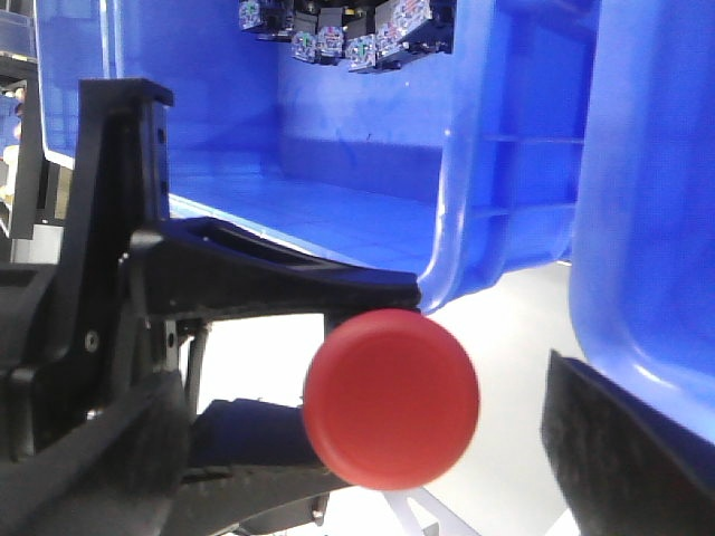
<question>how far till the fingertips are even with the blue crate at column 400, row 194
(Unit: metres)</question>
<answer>0.338</answer>
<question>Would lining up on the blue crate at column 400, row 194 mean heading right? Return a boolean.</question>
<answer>True</answer>
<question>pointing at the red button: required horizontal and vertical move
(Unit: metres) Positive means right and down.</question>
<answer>[+0.005, -0.002]</answer>
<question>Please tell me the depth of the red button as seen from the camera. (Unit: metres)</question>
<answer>0.117</answer>
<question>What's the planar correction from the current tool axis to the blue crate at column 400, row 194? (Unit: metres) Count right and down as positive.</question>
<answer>[+0.032, +0.040]</answer>
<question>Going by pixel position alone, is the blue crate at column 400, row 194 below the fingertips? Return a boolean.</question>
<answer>False</answer>
